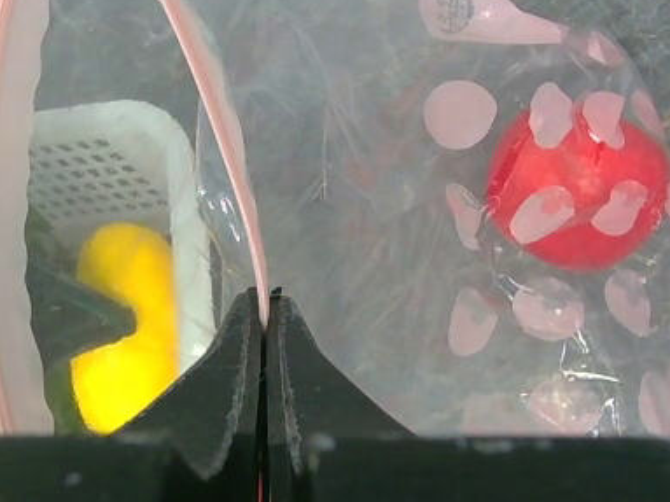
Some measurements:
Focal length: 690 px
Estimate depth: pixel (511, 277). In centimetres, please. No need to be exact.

36 centimetres

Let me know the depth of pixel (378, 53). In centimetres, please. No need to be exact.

39 centimetres

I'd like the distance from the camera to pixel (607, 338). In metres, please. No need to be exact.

0.35 metres

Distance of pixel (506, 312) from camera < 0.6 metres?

yes

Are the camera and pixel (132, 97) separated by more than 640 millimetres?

no

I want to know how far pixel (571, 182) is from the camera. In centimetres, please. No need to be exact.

35 centimetres

